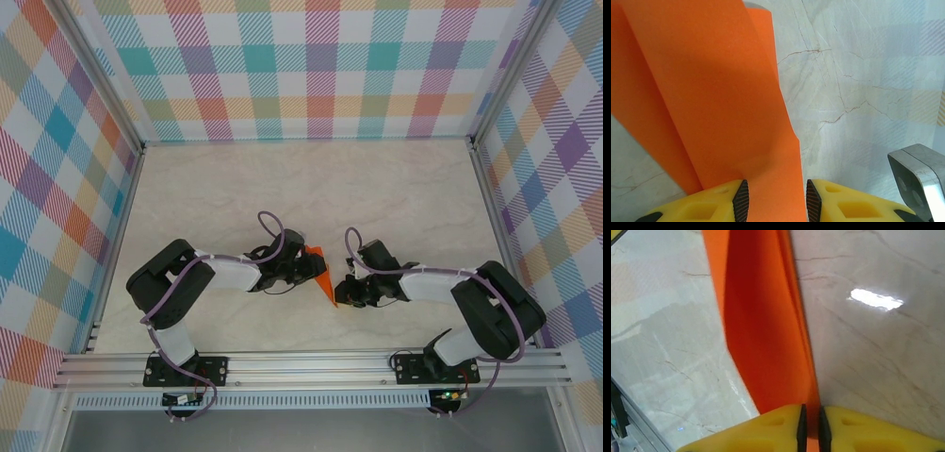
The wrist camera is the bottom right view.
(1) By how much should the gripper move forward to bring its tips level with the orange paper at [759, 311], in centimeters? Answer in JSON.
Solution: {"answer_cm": 1.6}
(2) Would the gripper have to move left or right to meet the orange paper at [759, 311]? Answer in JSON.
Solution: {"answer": "left"}
